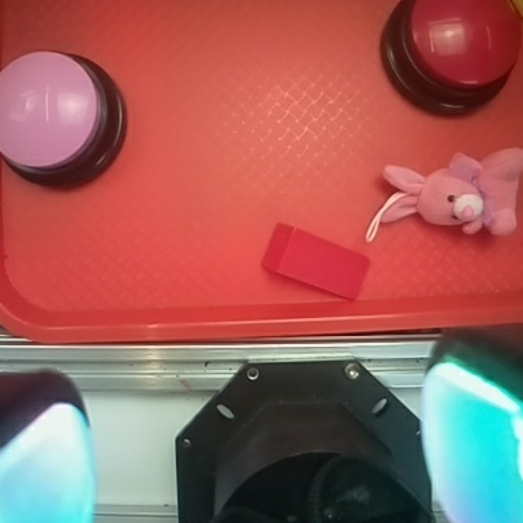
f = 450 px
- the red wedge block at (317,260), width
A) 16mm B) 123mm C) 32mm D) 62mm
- C)
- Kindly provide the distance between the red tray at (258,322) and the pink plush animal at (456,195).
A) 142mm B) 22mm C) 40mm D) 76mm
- A)
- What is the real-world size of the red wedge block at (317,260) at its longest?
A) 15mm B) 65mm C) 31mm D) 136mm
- B)
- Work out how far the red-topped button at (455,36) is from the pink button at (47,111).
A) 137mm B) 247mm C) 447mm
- B)
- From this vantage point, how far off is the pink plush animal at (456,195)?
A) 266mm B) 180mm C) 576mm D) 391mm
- A)
